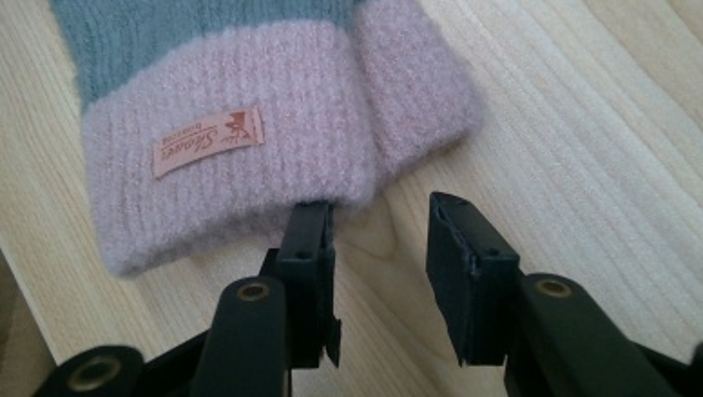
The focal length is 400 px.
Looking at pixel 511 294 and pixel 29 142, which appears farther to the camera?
pixel 29 142

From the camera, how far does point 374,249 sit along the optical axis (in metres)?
0.127

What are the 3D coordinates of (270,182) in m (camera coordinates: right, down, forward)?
(-0.023, -0.005, 0.113)

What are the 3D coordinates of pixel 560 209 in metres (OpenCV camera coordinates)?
(0.065, 0.003, 0.123)

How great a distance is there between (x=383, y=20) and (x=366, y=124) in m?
0.038

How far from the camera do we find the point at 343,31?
12.4 cm

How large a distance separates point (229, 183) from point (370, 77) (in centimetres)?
5.6

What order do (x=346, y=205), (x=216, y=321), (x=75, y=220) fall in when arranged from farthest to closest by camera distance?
1. (x=75, y=220)
2. (x=346, y=205)
3. (x=216, y=321)

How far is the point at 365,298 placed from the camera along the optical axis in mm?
126

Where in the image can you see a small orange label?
(207,142)

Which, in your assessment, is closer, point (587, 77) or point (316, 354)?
point (316, 354)

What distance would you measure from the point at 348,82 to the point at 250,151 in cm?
3.7

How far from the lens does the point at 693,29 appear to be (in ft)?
0.403

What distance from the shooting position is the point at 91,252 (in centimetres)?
13.6

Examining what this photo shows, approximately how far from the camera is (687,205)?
4.69 inches

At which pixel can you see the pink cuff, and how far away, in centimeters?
(234, 189), 11.3 centimeters

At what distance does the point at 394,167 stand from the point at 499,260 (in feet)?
0.194

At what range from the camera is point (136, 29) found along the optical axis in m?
0.132

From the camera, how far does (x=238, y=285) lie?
2.73 inches
